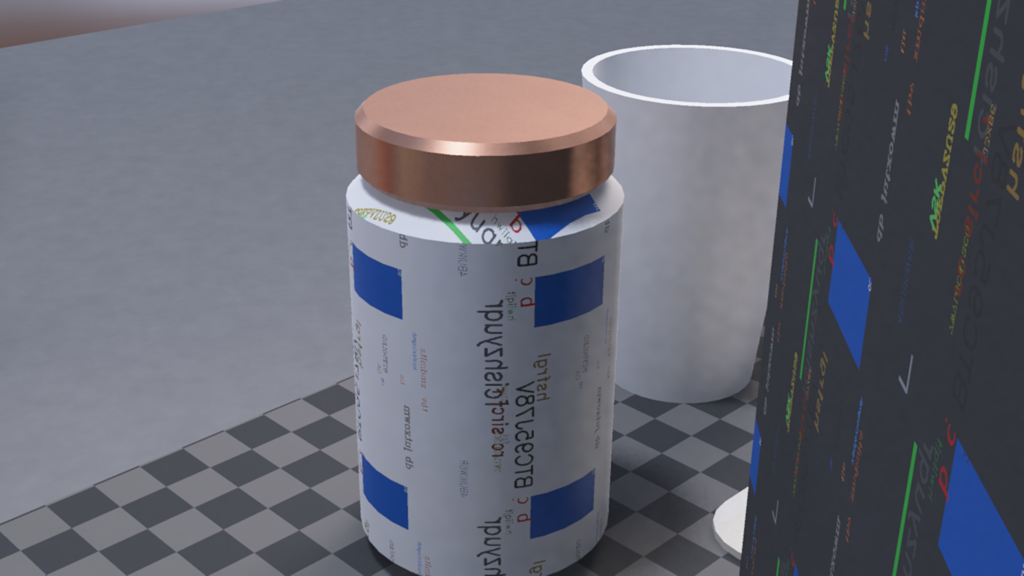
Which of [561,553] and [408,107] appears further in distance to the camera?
[561,553]

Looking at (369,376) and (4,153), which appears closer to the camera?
(369,376)

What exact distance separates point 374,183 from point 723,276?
0.132m

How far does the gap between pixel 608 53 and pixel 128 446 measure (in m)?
1.910

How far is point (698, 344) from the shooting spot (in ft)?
1.231

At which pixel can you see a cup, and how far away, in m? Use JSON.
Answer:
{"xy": [693, 211], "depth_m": 0.353}

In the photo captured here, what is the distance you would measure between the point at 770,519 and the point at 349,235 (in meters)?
0.109

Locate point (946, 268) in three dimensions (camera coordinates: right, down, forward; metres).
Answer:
(0.051, -0.002, 0.151)

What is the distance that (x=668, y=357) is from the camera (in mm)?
378

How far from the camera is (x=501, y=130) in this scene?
264 mm

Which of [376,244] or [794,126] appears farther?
[376,244]

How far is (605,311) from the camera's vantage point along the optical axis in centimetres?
28.4

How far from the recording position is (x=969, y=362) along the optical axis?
0.142 m

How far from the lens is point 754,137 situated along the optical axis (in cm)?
34.4

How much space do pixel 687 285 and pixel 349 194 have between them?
0.121 metres

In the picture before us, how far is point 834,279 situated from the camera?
8.21 inches

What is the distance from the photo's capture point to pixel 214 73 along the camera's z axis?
4.301 metres

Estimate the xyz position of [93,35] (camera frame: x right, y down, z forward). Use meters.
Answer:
(-1.567, -0.946, 4.772)
